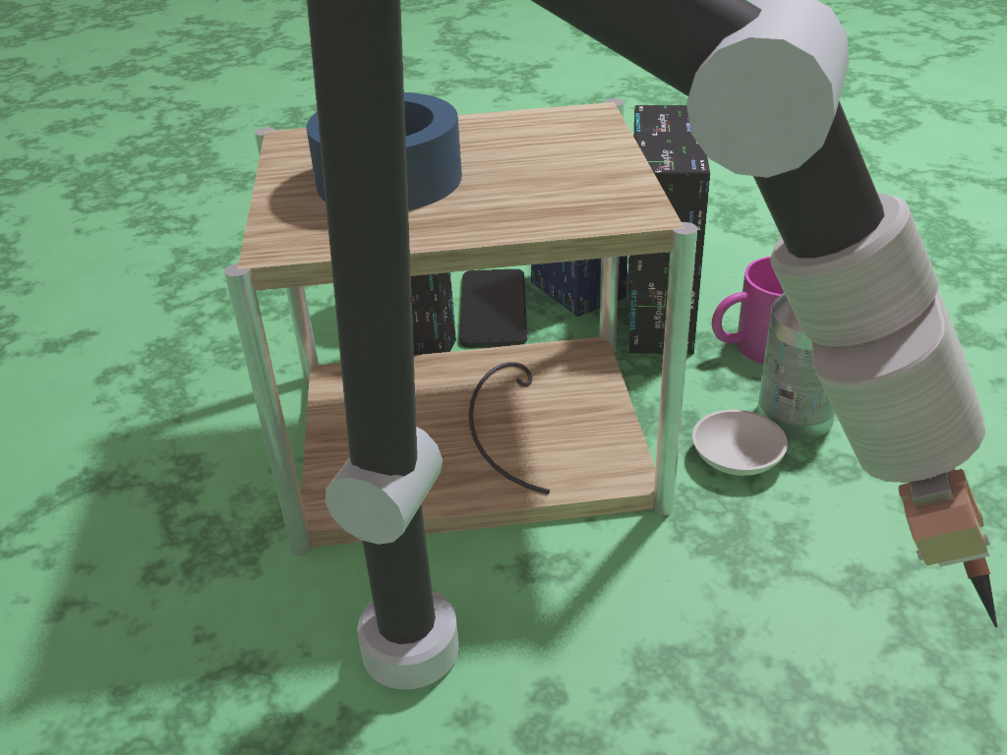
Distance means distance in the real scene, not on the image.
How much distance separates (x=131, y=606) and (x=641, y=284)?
540mm

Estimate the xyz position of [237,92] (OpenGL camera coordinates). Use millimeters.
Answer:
(-448, 480, -1669)

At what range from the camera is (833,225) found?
1.300ft

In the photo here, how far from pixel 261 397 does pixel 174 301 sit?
48.3cm

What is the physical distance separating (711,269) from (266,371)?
0.615m

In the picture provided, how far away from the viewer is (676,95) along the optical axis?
1579 mm

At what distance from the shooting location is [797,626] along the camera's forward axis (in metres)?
0.732

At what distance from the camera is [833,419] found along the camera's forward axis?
908 millimetres

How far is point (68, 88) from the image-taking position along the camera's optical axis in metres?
1.718

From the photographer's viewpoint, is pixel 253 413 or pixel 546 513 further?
pixel 253 413

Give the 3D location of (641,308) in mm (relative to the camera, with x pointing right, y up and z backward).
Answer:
(137, 69, -984)

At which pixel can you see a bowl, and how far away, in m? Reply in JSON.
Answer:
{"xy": [740, 441], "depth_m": 0.894}

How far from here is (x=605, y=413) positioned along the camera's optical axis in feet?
2.998

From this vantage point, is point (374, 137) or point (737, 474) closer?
point (374, 137)

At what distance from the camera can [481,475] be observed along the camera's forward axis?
853 millimetres

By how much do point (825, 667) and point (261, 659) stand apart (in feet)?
1.336

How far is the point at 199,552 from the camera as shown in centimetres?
81.6

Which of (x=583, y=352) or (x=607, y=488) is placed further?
(x=583, y=352)
